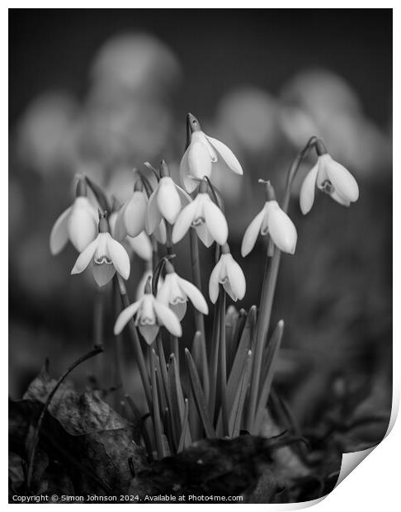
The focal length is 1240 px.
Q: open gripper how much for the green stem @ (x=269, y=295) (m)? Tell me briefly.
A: The real width of the green stem @ (x=269, y=295) is roughly 0.004 metres.
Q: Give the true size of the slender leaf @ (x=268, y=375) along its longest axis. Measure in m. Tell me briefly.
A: Measured along its longest side, the slender leaf @ (x=268, y=375) is about 0.047 metres.
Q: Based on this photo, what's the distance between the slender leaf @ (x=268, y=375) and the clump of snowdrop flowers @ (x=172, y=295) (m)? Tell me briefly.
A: From the slender leaf @ (x=268, y=375) to the clump of snowdrop flowers @ (x=172, y=295) it is 0.060 metres.
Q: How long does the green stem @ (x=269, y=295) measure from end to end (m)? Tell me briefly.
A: Lengthwise, the green stem @ (x=269, y=295) comes in at around 0.123 metres.
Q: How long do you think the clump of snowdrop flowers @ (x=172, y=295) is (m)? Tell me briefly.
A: Measured end to end, the clump of snowdrop flowers @ (x=172, y=295) is approximately 0.132 metres.
